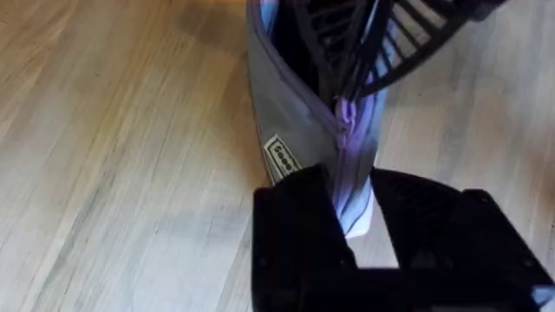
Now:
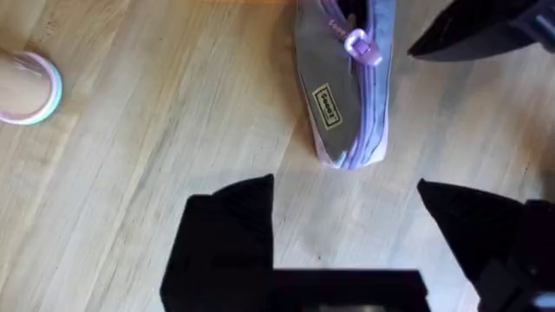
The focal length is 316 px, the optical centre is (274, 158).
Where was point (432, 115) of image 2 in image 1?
[432, 161]
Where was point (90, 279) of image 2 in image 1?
out of view
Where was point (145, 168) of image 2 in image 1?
[67, 238]
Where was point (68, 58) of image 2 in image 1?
out of view
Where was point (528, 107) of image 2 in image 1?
[544, 150]
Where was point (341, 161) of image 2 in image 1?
hidden
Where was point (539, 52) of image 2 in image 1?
[547, 86]
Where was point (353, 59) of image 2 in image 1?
moved
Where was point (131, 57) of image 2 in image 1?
[59, 97]
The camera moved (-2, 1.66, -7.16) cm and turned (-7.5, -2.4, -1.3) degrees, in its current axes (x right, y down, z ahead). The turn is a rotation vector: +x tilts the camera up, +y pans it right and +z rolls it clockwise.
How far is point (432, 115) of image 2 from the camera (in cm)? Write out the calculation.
Match in image 1: (432, 161)
Lens distortion: small
Corrected for the turn = (432, 161) rotated by (7.5, 2.4, 1.3) degrees = (450, 123)
Disparity in x = 450 − 432 = 18 px
Pixels from centre = 450 − 274 = 176 px
Depth = (focal length × move right − pixels from centre × move ahead) / disparity = (316 × (-2) − 176 × (-7.16)) / 18 = (-632 − (-1260.16)) / 18 = 628.16 / 18 = 34.9 cm
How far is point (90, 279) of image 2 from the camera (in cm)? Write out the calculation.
Match in image 1: out of view, so can't triangulate
Estimated depth ≈ 34.2 cm
